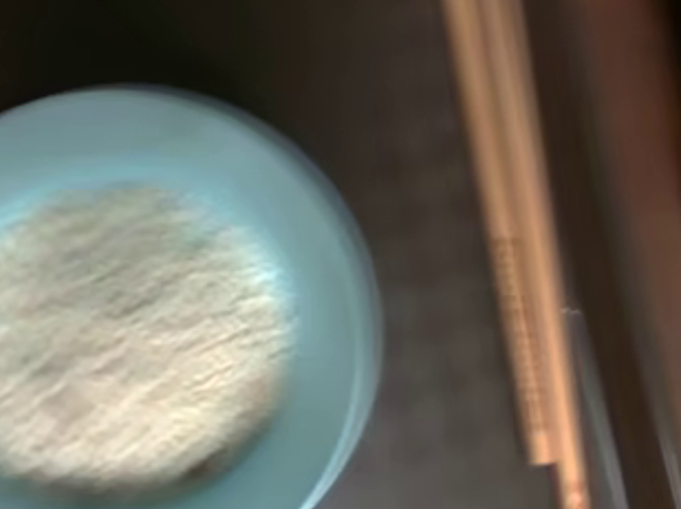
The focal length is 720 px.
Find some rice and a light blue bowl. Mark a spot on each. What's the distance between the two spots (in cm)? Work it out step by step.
Rice: pixel (122, 344), depth ~ 19.8 cm
Light blue bowl: pixel (102, 137), depth ~ 18.8 cm
Difference across the image ~ 5.5 cm
Depth difference = 19.8 - 18.8 = 1.0 cm
Straight-line distance = sqrt(difference across the image**2 + depth difference**2) = sqrt(5.5**2 + 1.0**2) = 5.6 cm
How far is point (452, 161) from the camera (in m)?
0.22
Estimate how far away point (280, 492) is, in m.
0.18
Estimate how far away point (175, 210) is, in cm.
20.1
